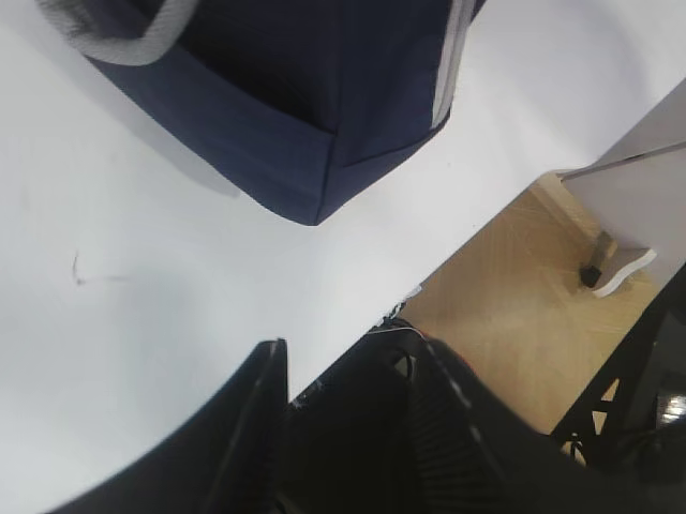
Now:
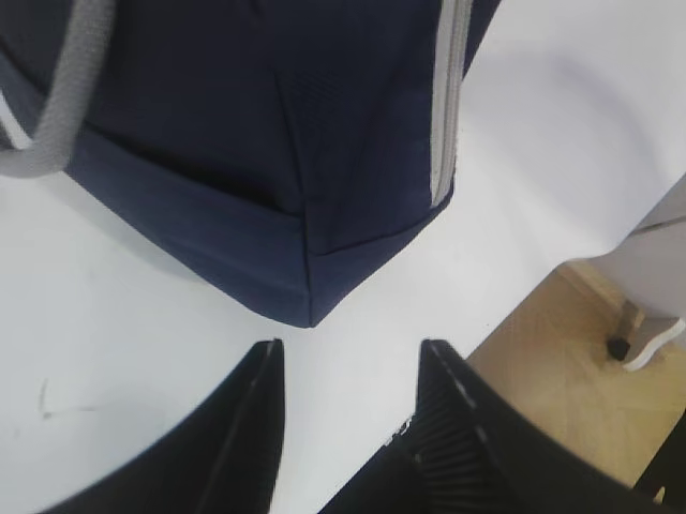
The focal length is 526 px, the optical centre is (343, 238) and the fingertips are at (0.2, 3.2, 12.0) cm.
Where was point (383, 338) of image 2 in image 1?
[375, 240]
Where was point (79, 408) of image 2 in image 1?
[108, 277]
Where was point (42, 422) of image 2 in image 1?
[75, 287]
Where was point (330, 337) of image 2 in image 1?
[328, 235]
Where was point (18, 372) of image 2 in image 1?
[52, 242]
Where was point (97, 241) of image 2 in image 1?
[113, 129]
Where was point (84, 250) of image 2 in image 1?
[102, 136]
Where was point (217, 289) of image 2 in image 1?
[232, 185]
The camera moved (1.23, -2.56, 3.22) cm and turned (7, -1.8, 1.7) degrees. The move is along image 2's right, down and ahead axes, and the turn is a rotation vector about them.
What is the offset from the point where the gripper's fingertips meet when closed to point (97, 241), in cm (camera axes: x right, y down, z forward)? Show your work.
Same point in image 1: (113, 129)
Lens distortion: small
Corrected for the turn = (113, 129) rotated by (-7, 1.8, -1.7) degrees = (134, 202)
Disparity in y = 202 - 241 = -39 px
Pixels from centre = 202 - 238 = -36 px
Depth = (focal length * move down - pixels from centre * move ahead) / disparity = (526 * (-2.56) - (-36) * 3.22) / (-39) = (-1346.56 - (-115.92)) / (-39) = -1230.64 / (-39) = 31.6 cm
Right of the camera = (x - centre x) * depth / focal length = (97 - 343) * 31.6 / 526 = -14.8 cm
Down from the camera = (y - centre y) * depth / focal length = (241 - 238) * 31.6 / 526 = 0.2 cm
Offset = (right, down, depth) - fingertips = (-14.8, 0.2, 31.6) - (0.2, 3.2, 12.0) = (-15.0, -3.0, 19.6) cm
If I closed now, would that point be between the fingertips? no
